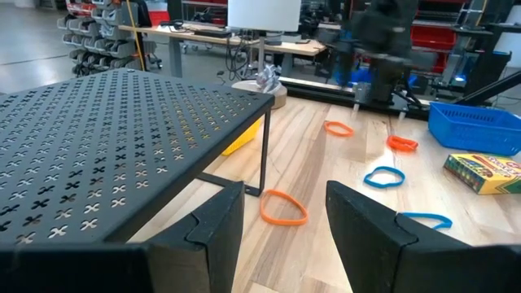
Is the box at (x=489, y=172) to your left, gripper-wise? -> Nope.
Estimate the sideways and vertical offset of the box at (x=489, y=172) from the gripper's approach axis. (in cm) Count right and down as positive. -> (32, 11)
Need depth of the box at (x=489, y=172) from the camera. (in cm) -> 38
